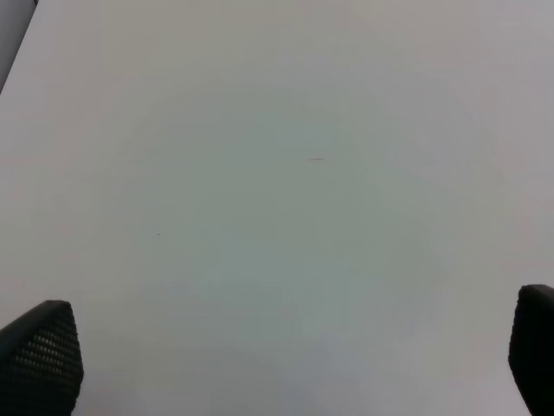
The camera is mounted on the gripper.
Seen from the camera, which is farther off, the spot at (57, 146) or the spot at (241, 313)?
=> spot at (57, 146)
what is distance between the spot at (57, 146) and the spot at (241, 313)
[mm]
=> 226
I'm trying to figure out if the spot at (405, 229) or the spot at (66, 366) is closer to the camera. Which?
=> spot at (66, 366)
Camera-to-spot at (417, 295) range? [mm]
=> 389
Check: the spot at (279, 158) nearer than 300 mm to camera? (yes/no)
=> No
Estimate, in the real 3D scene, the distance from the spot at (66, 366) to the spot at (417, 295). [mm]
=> 314
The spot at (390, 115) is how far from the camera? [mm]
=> 484
